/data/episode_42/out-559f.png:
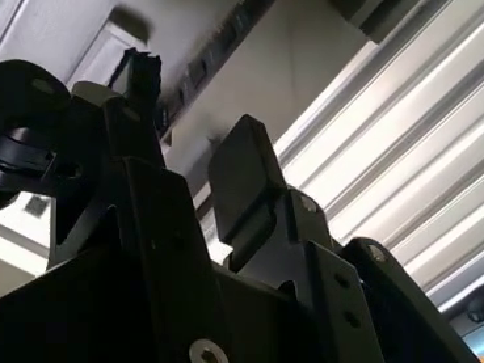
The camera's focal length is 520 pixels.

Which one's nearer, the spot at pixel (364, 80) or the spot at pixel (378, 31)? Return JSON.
{"result": "spot at pixel (378, 31)"}
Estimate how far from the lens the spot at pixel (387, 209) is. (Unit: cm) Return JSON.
{"result_cm": 26.8}
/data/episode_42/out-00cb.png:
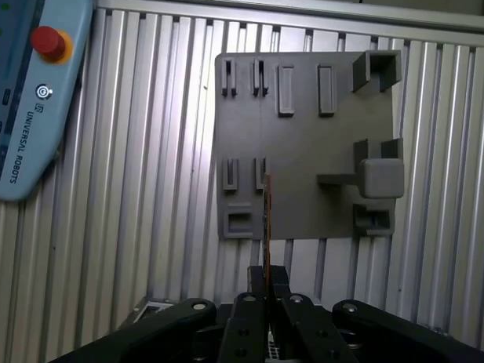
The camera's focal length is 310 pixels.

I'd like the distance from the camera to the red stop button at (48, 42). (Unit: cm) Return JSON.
{"result_cm": 30.6}
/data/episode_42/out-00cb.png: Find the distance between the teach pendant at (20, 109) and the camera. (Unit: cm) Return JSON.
{"result_cm": 32.3}
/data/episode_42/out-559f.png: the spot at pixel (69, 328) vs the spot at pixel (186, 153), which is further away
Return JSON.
{"result": "spot at pixel (186, 153)"}
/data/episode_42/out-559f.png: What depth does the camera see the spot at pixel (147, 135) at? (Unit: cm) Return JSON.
{"result_cm": 11.0}
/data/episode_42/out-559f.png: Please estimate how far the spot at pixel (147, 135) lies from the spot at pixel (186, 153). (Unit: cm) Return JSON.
{"result_cm": 11.4}
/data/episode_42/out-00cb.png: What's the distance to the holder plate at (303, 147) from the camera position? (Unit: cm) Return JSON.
{"result_cm": 35.6}
